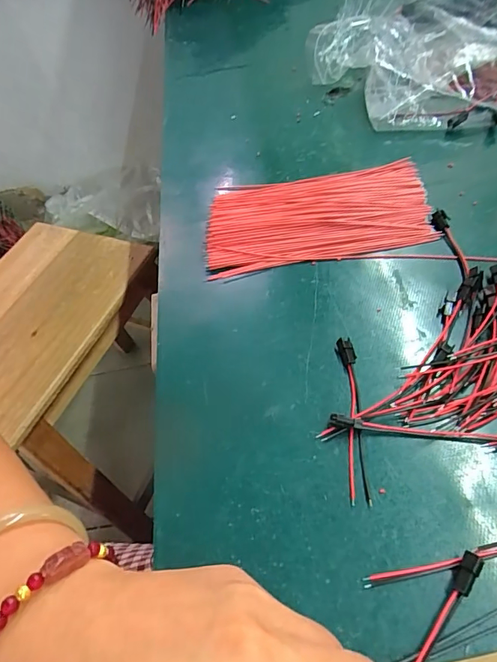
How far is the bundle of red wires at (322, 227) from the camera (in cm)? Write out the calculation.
Edge pixels: (205, 240), (427, 201)
Real size ≈ 18.5 cm
Size in the image = sqrt((427 - 205)^2 + (240 - 201)^2) = 225 px
Focal length ≈ 440 px
Depth = focal length * real size / size in the image = 440 * 18.5 / 225 = 36.2 cm
